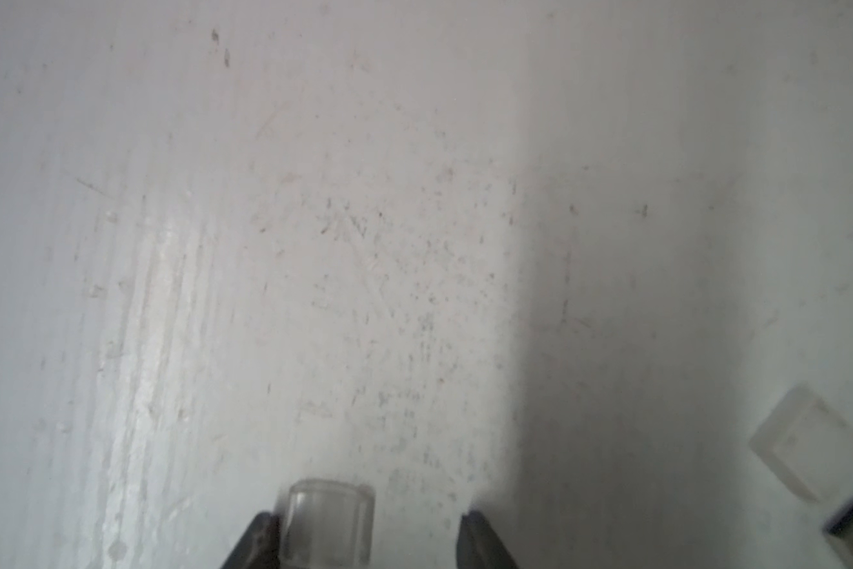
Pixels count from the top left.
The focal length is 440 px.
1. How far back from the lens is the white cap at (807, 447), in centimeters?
I'd estimate 11 centimeters.
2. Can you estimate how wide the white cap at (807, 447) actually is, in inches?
1 inch
